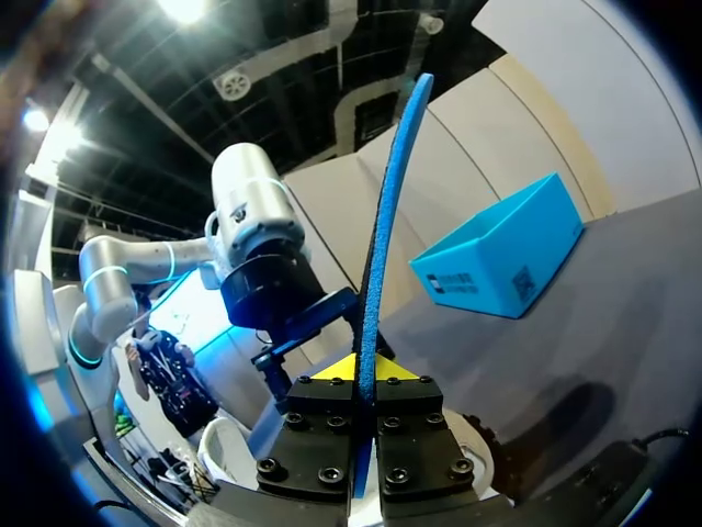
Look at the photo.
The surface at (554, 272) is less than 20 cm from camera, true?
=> No
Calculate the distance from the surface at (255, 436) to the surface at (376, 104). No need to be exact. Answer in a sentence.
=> In the real scene, the surface at (255, 436) and the surface at (376, 104) are separated by 575 cm, point to point.
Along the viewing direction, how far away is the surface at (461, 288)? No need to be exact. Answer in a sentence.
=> The estimated depth of the surface at (461, 288) from the camera is 43 cm.
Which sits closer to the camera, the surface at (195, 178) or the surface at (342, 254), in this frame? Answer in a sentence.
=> Between the surface at (195, 178) and the surface at (342, 254), the lens is nearest to the surface at (342, 254).
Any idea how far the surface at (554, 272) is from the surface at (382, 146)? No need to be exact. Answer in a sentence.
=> The Euclidean distance from the surface at (554, 272) to the surface at (382, 146) measures 189 cm.
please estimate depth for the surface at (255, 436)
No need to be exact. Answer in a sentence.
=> The camera sees the surface at (255, 436) at a depth of 43 cm.
